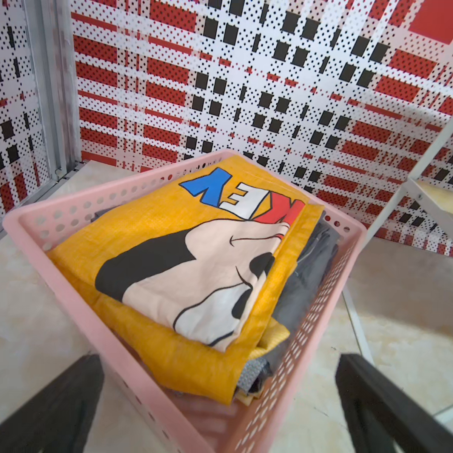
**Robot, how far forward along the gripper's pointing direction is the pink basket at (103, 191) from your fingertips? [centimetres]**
The pink basket at (103, 191): 20.2 centimetres.

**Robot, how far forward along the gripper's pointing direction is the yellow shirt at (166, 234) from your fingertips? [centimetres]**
The yellow shirt at (166, 234): 16.8 centimetres.

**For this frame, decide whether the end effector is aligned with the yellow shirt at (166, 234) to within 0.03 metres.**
No.

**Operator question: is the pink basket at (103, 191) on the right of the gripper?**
No.

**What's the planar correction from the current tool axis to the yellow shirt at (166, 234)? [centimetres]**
Go 5.4 centimetres left and 4.0 centimetres down.

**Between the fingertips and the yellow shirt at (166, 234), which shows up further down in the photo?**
The fingertips are further down in the photo.

